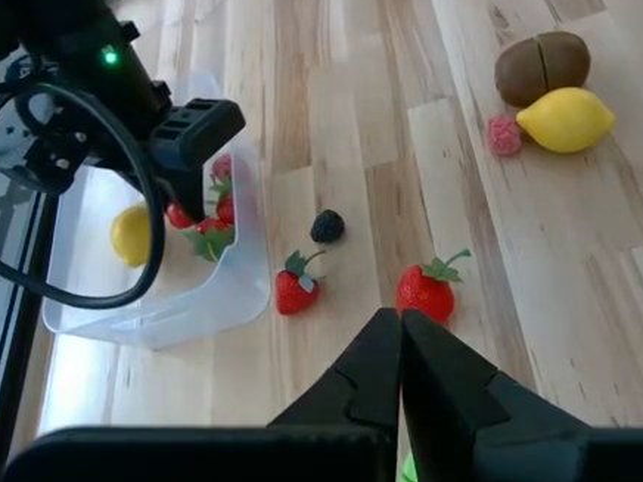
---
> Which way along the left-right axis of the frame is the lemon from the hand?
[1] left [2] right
[2] right
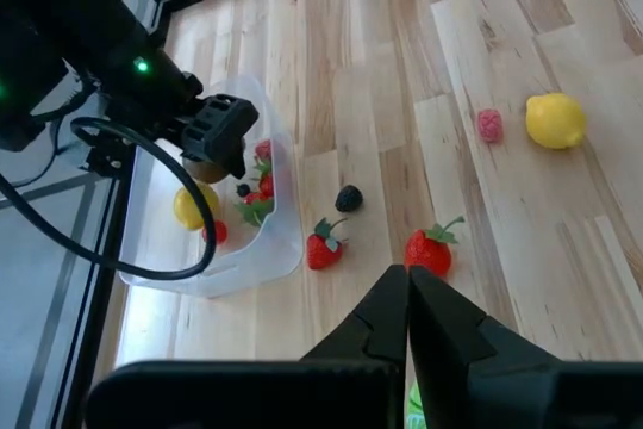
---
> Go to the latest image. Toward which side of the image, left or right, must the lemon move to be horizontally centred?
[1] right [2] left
[2] left
